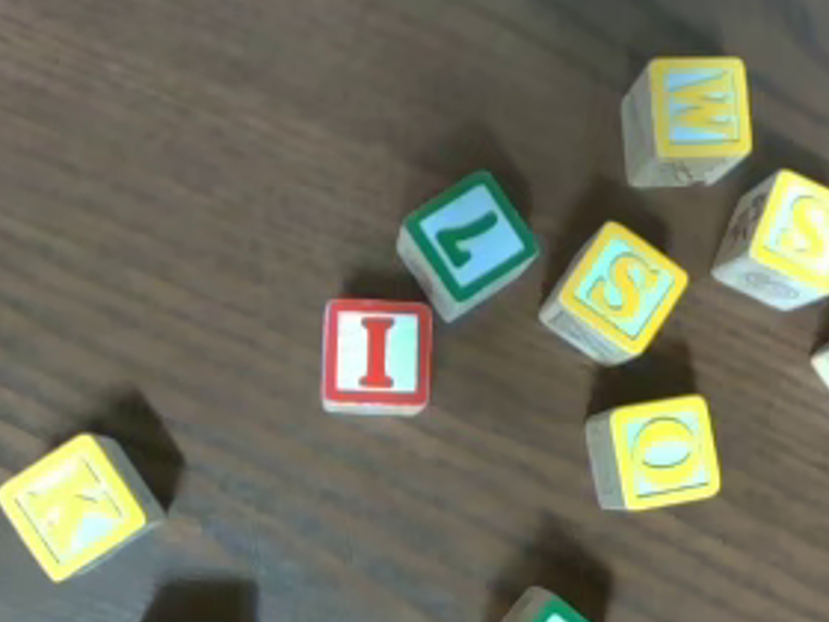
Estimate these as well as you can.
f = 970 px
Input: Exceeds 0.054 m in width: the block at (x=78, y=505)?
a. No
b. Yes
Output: a. No
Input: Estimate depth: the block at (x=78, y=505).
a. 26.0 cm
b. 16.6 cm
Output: a. 26.0 cm
